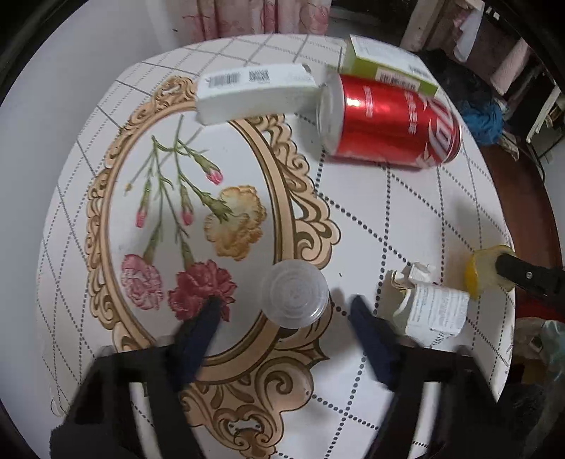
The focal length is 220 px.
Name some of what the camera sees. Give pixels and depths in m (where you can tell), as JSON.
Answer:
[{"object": "small clear plastic cup", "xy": [294, 291]}, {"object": "red can", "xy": [388, 124], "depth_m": 0.109}, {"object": "torn white carton", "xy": [431, 311], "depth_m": 0.098}]

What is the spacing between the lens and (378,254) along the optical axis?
13.9 centimetres

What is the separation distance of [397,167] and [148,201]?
0.21 metres

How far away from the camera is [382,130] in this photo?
11.2cm

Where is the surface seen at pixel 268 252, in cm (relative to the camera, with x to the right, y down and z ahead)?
(-1.0, 0.8, 13.8)

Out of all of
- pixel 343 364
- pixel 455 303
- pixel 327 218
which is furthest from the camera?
pixel 327 218

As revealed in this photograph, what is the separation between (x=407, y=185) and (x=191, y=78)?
264 millimetres

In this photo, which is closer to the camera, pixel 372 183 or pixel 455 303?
pixel 455 303

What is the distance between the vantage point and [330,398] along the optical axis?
11.3cm

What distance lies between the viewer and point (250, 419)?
0.11 m

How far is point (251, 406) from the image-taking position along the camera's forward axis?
0.11 meters

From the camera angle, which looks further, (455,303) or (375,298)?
(375,298)

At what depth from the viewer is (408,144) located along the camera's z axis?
119mm

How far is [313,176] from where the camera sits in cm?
15.3

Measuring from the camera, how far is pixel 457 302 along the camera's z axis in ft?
0.32

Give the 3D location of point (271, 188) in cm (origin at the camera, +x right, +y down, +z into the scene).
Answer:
(-1.0, -3.7, 15.0)

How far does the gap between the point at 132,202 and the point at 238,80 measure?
13.3cm

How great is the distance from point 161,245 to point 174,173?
6.0 centimetres
